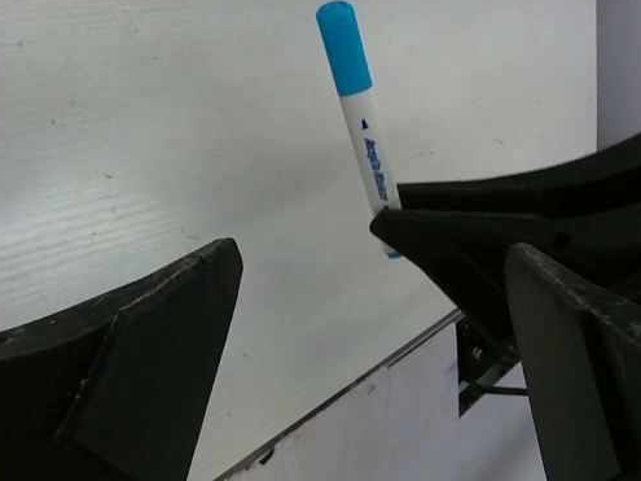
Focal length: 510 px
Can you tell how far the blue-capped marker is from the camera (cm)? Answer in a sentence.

The range from the camera to the blue-capped marker is 16 cm.

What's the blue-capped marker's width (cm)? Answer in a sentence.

Width-wise, the blue-capped marker comes in at 1 cm.

